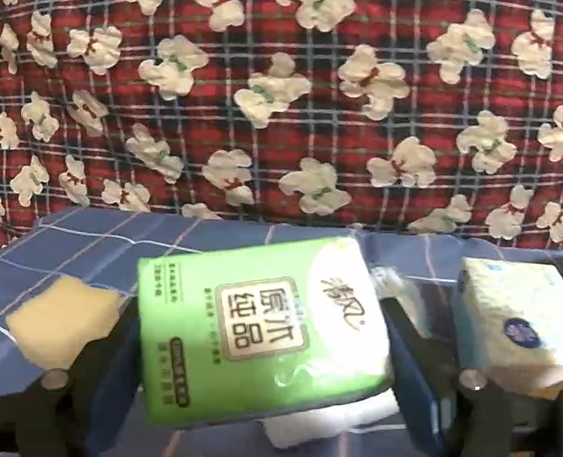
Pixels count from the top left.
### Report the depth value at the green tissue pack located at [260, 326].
9.9 cm

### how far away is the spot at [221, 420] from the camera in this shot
8.8 cm

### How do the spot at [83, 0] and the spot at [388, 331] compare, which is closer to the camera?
the spot at [388, 331]

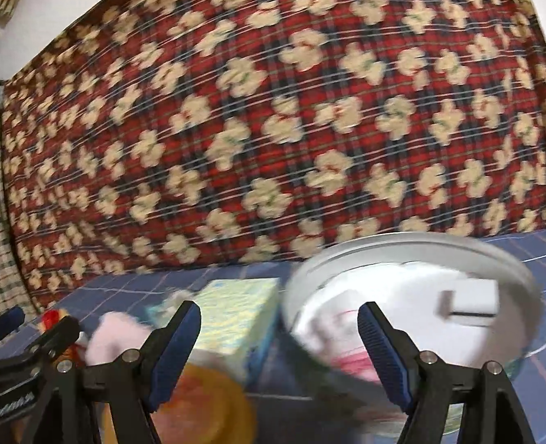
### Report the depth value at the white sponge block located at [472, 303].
18.9 cm

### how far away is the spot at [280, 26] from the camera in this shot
32.4 cm

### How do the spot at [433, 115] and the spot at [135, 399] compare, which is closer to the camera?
the spot at [135, 399]

